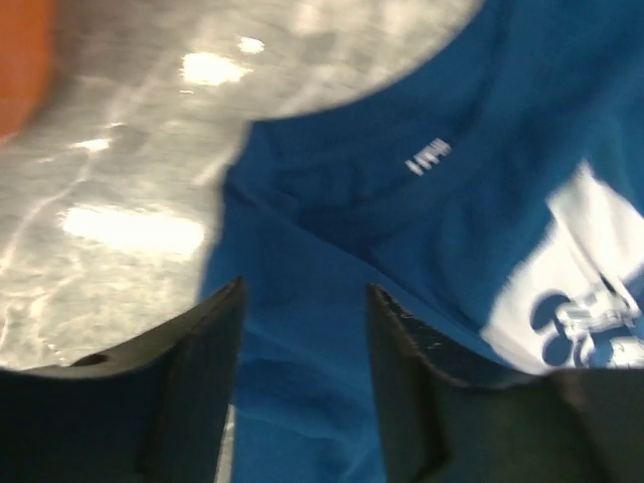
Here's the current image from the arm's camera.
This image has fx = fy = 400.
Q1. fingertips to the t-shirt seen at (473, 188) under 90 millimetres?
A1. no

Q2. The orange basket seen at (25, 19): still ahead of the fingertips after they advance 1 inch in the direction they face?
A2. yes

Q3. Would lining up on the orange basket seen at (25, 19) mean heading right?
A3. no

